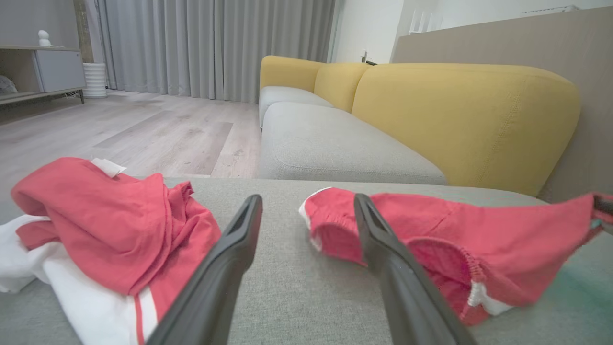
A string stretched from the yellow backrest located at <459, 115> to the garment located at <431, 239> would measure 72 centimetres.
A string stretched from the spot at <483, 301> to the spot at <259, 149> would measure 157 centimetres.
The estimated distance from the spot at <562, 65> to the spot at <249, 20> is 329 centimetres.
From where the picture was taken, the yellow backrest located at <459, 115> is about 76 centimetres away.
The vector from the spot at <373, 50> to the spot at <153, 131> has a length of 191 centimetres.
